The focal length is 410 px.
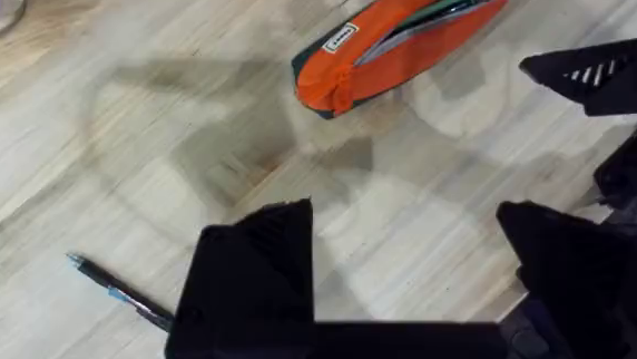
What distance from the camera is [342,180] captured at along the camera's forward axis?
471mm

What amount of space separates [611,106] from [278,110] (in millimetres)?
295

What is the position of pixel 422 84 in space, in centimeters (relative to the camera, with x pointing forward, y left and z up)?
(48.0, -12.3, 11.2)

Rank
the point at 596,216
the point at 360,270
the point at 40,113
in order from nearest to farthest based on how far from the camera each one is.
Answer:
the point at 40,113, the point at 360,270, the point at 596,216

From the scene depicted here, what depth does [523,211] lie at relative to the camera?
0.194m

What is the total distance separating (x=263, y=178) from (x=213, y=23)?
169 mm

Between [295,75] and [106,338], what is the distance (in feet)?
1.135

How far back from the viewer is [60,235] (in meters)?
0.406

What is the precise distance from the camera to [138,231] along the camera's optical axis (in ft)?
1.390

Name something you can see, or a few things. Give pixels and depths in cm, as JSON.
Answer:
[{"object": "pen", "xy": [117, 293], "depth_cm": 42.1}, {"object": "bag", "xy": [400, 37], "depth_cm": 37.4}]

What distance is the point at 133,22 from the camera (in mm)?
398

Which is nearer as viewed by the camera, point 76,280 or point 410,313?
point 76,280

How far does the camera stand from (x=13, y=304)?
404mm

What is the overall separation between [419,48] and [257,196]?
22.8 centimetres

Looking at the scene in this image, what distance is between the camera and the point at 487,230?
52.7cm

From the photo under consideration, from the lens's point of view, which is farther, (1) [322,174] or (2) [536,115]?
(2) [536,115]

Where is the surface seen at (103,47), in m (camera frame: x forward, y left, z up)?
(0.394, 0.211, 0.129)

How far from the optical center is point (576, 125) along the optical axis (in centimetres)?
54.0
